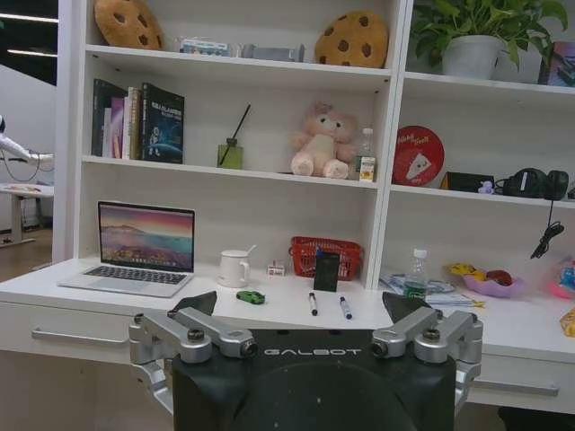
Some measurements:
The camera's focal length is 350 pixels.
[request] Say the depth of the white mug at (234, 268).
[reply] Approximately 102.3 centimetres
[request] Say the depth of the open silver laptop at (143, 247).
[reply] Approximately 107.9 centimetres
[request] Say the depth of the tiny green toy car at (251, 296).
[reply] Approximately 91.6 centimetres
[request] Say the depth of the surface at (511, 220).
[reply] Approximately 133.2 centimetres
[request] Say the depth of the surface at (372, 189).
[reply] Approximately 118.4 centimetres
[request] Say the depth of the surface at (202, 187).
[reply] Approximately 136.6 centimetres
